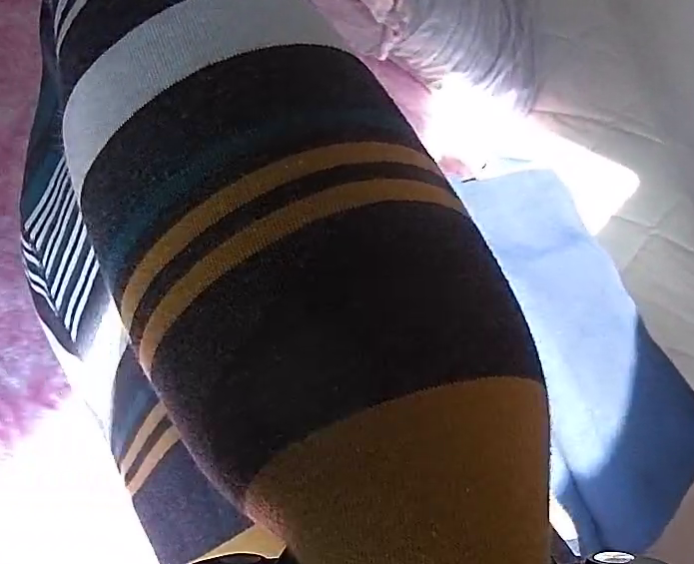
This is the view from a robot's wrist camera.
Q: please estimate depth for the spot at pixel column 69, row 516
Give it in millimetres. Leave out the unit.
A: 463
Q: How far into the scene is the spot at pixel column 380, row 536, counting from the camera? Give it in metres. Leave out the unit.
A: 0.090
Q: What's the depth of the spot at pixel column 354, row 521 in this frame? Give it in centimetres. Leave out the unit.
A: 9.2
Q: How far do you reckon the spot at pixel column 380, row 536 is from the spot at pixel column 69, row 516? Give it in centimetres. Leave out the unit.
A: 43.7
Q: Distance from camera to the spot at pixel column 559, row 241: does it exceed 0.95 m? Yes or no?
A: no
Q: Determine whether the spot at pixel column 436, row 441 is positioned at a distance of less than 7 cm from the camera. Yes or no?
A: no
